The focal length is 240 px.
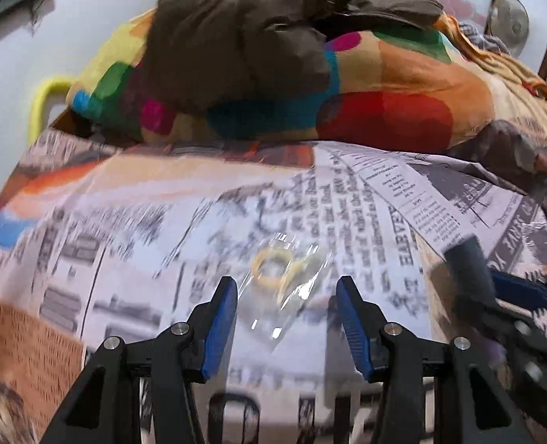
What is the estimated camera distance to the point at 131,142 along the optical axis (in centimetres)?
36.0

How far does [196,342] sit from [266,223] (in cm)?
9.7

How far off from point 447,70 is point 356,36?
0.14 meters

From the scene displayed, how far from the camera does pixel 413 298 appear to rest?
0.405ft

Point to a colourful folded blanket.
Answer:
(386, 97)

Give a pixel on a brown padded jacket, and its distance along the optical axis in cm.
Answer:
[244,34], 13.7 cm

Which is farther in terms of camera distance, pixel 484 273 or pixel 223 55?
pixel 223 55

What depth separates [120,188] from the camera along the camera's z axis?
19.0 cm

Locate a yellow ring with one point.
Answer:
[271, 269]

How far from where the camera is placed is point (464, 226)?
0.492 feet

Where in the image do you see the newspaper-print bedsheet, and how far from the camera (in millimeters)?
(390, 204), 164 millimeters

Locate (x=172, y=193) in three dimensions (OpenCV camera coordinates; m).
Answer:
(-0.082, -0.023, 0.182)

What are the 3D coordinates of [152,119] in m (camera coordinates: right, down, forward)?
(-0.193, -0.161, 0.323)

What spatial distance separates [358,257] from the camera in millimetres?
141

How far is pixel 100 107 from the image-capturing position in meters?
0.34

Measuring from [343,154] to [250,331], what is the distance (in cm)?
15.6

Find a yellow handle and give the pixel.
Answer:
[41,100]

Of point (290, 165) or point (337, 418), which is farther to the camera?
point (290, 165)

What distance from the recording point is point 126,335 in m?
0.12

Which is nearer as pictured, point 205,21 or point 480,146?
point 205,21

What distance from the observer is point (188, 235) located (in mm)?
158

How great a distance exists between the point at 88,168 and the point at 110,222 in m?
0.11

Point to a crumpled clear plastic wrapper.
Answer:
(301, 297)
